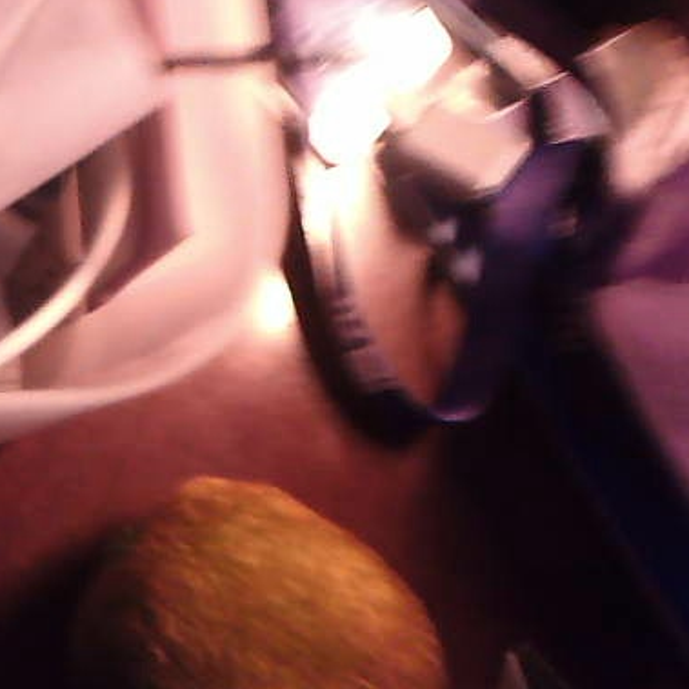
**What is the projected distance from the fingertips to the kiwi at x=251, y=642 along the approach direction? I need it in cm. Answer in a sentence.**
To be level with the kiwi at x=251, y=642, the gripper must still advance 2.3 cm.

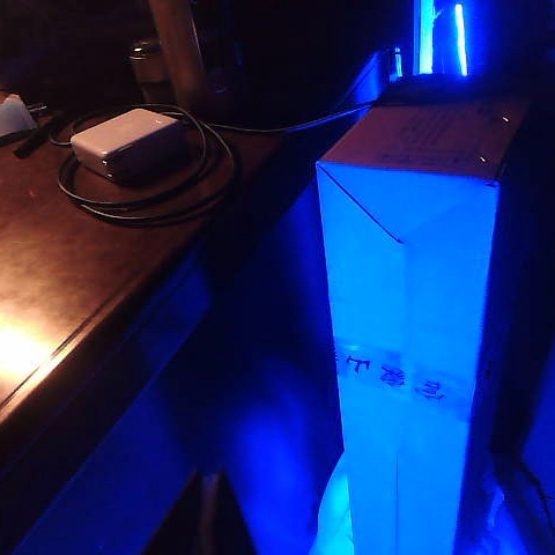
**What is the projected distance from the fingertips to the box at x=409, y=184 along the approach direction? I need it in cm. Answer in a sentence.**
To be level with the box at x=409, y=184, the gripper must still advance 23.8 cm.

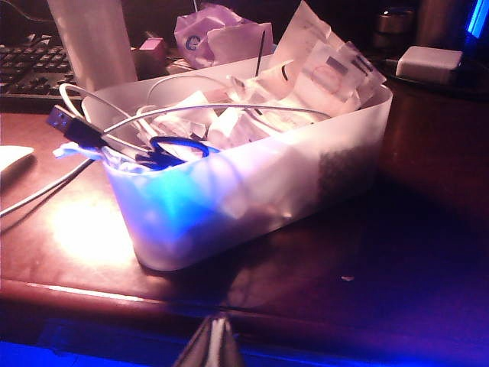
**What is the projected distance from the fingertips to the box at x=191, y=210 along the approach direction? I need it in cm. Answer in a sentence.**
To be level with the box at x=191, y=210, the gripper must still advance 11.9 cm.

